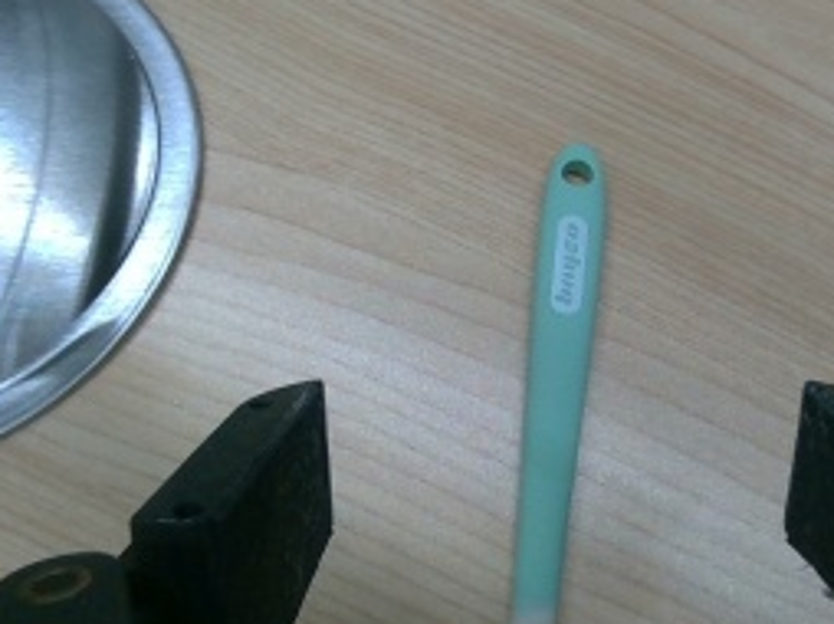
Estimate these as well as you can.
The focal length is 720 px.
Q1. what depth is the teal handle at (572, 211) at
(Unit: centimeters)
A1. ~16.7 cm

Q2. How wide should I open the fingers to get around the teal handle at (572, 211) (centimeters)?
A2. ~1.2 cm

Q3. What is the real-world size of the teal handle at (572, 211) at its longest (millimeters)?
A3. ~108 mm

